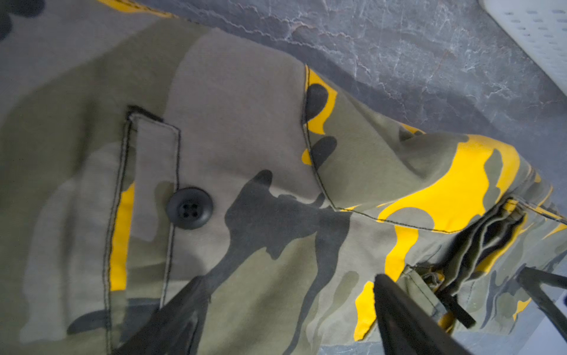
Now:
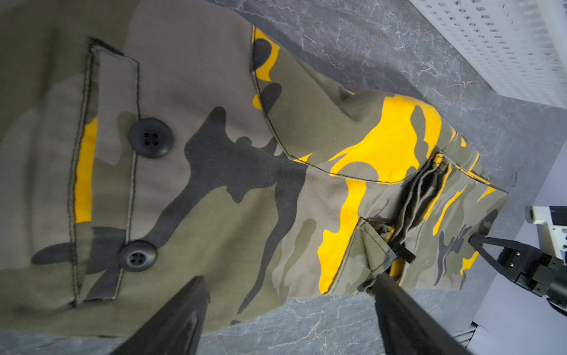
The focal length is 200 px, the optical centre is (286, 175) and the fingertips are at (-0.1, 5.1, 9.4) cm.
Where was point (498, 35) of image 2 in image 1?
out of view
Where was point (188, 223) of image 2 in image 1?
[224, 289]
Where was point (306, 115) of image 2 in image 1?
[362, 170]
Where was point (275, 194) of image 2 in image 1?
[316, 244]
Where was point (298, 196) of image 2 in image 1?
[340, 247]
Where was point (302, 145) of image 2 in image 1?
[353, 201]
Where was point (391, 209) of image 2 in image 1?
[441, 254]
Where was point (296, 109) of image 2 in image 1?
[352, 166]
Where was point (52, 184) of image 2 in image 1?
[88, 255]
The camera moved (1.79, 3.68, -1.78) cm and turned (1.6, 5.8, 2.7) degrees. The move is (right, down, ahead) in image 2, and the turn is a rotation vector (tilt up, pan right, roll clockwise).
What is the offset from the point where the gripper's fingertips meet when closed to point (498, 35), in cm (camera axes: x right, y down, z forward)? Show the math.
In image 1: out of view, so can't triangulate
Estimated depth ≈ 18.0 cm
Right of the camera ≈ 19.2 cm
Down from the camera ≈ -11.8 cm
From the fingertips = (right, down, depth) - fingertips = (19.2, -11.8, 18.0) - (-0.1, 5.1, 9.4) = (19.3, -16.9, 8.6) cm
Would the fingertips close on that exact spot? no
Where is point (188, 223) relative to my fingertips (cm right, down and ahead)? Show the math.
In image 1: (224, 289)
Lens distortion: small
Without the rotation = (224, 289) rotated by (-1.6, -5.8, -2.7) degrees = (206, 304)
Parallax in y = 304 - 223 = 81 px
Pixels from centre = 304 - 175 = 129 px
Depth = (focal length * move down - pixels from centre * move ahead) / parallax = (200 * 3.68 - 129 * (-1.78)) / 81 = (736 - (-229.62)) / 81 = 965.62 / 81 = 11.9 cm
Right of the camera ≈ -5.9 cm
Down from the camera ≈ 2.7 cm
From the fingertips = (right, down, depth) - fingertips = (-5.9, 2.7, 11.9) - (-0.1, 5.1, 9.4) = (-5.8, -2.4, 2.5) cm
Would the fingertips close on that exact spot? no
